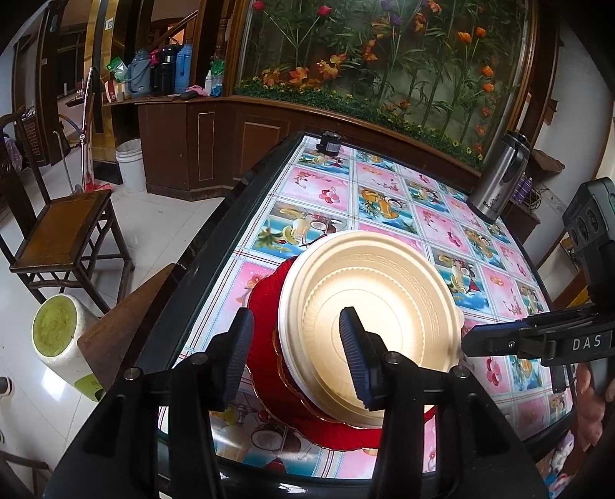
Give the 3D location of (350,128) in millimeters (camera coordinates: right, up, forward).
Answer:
(315, 707, 1204)

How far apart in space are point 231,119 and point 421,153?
1.176m

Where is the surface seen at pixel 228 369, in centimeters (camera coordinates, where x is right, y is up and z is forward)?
(-2.4, -4.1, 7.4)

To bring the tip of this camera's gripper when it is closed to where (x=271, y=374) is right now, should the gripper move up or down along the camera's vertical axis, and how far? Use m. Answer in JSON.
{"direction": "down", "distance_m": 0.053}

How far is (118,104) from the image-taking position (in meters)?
1.048

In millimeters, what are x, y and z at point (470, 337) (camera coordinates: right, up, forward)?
(121, -60, 123)

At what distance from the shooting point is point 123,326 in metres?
0.412

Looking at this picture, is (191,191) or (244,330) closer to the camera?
(244,330)

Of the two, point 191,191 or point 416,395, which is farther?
point 191,191

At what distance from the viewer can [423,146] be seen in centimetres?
117.5

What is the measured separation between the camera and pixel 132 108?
127.1 cm

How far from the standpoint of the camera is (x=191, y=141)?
126.7 centimetres

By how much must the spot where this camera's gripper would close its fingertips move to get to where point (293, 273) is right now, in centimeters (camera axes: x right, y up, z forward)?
(-0.1, 2.1, 2.2)

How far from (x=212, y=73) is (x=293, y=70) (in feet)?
1.583

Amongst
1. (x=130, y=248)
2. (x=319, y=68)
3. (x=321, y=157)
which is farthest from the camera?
(x=130, y=248)

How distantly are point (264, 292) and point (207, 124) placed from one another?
4.659 feet

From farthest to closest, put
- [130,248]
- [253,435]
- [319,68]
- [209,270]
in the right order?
[130,248], [319,68], [209,270], [253,435]

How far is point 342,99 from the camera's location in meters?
1.178

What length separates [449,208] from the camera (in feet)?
1.809

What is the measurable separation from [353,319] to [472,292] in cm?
36.1

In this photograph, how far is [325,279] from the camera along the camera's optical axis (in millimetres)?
187

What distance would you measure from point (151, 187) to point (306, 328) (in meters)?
1.805

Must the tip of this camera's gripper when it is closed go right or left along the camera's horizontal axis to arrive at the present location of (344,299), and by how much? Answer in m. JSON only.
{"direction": "right", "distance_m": 0.043}

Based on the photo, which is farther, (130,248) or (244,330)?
(130,248)

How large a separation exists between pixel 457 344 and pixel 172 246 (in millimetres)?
1374

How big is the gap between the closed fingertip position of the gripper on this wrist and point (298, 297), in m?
0.016

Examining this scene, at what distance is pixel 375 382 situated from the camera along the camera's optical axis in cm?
7.0
